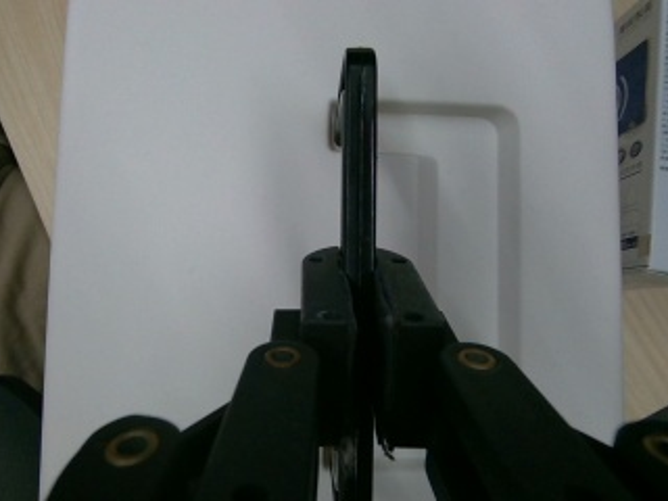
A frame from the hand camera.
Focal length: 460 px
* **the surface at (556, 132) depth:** 0.141m.
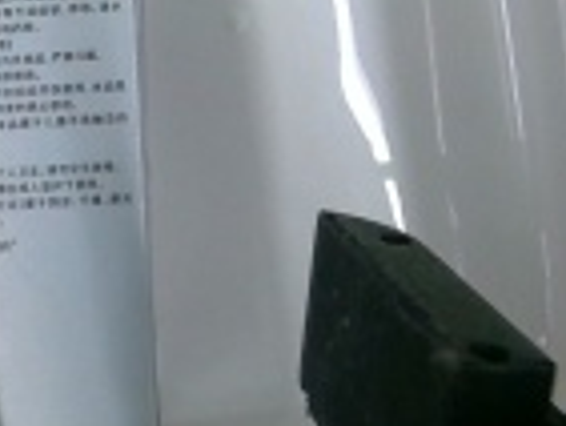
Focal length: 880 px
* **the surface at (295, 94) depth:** 0.256m.
